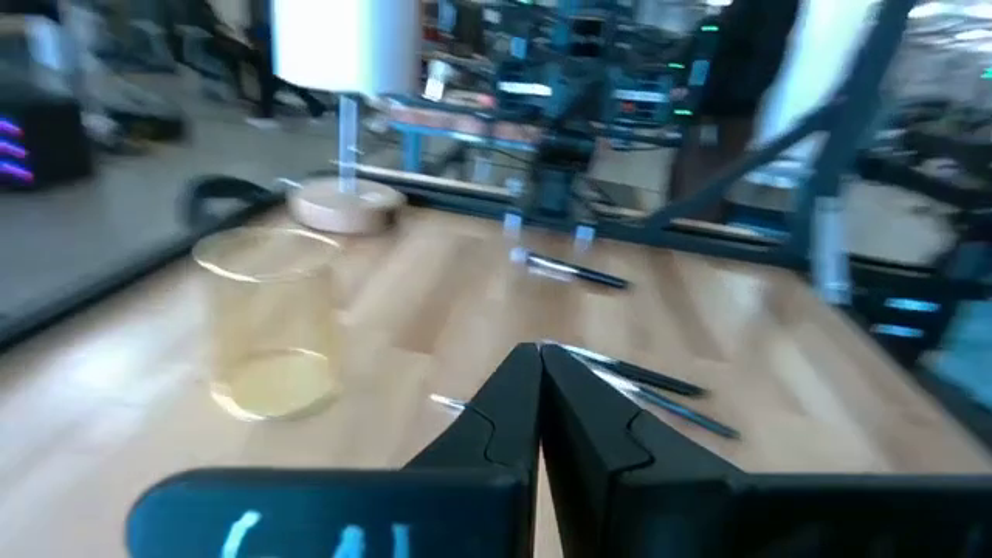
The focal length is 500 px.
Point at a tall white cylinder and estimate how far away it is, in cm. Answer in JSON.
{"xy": [346, 41], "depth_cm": 52.7}
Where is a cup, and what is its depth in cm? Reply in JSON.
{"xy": [273, 341], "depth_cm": 30.7}
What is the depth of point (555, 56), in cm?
53.8
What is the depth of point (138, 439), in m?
0.293
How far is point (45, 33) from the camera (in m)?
2.939
